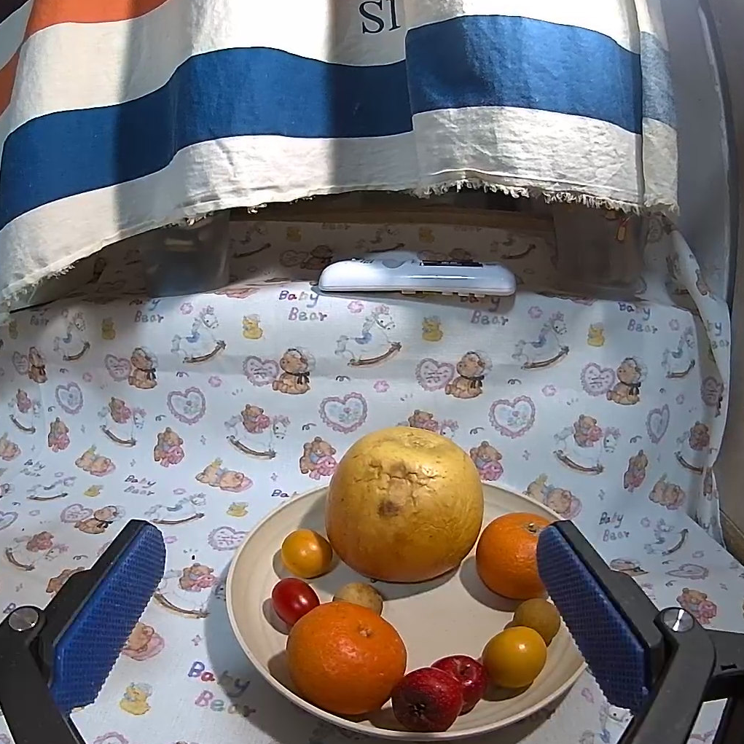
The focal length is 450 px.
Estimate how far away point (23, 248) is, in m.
0.222
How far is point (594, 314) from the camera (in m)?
0.301
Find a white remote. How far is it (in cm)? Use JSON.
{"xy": [394, 271], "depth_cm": 30.1}
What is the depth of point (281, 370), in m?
0.335
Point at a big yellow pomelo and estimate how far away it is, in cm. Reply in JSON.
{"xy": [402, 518], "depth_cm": 20.2}
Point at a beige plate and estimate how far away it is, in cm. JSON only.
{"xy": [451, 613], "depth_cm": 20.6}
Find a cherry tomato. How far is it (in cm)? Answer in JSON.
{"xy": [305, 551], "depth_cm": 22.7}
